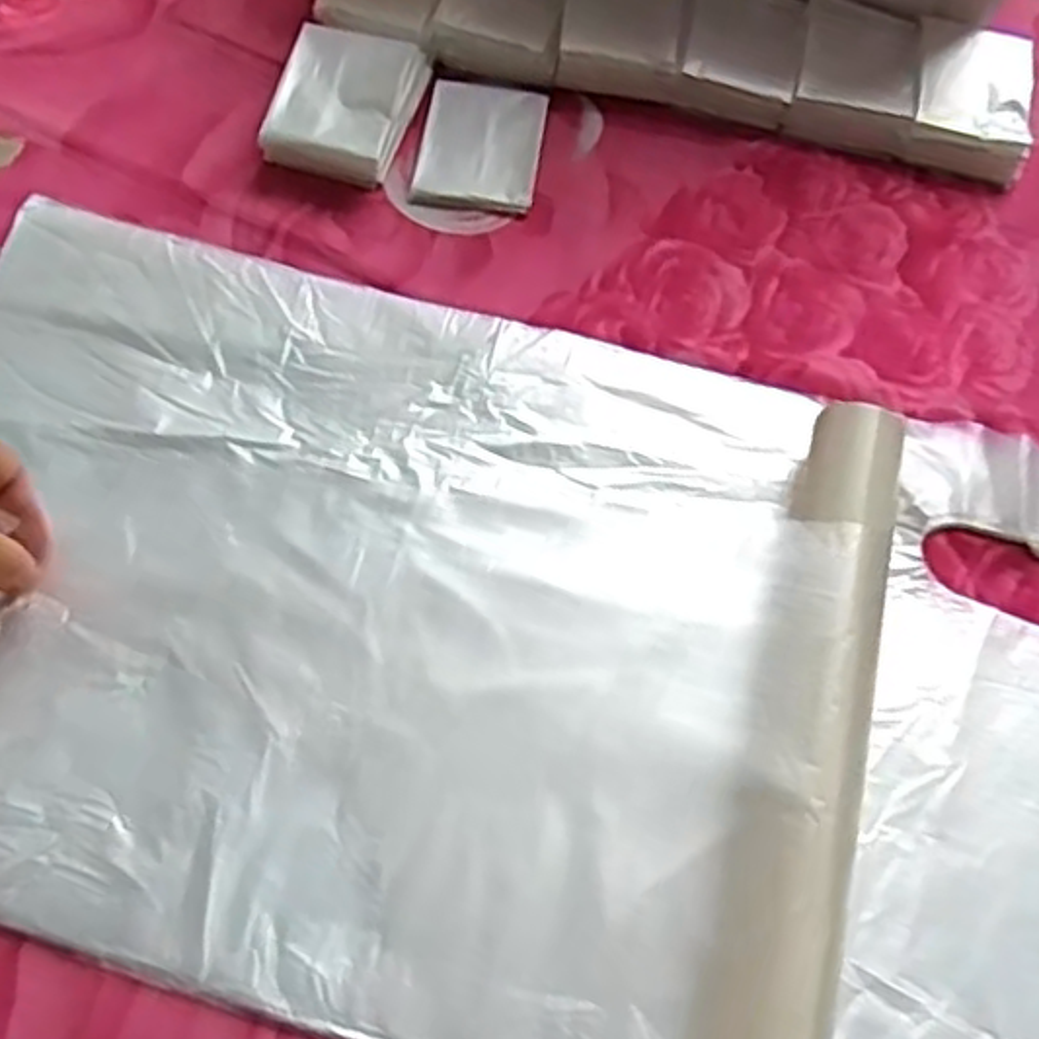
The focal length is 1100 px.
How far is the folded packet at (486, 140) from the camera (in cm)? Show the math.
Opposite edges: (488, 84), (468, 210)
Real size ≈ 6.8 cm
Size in pixels = √((488 - 468)² + (210 - 84)²) = 128 px
Distance = focal length × real size / size in pixels = 1100 × 6.8 / 128 = 58.4 cm
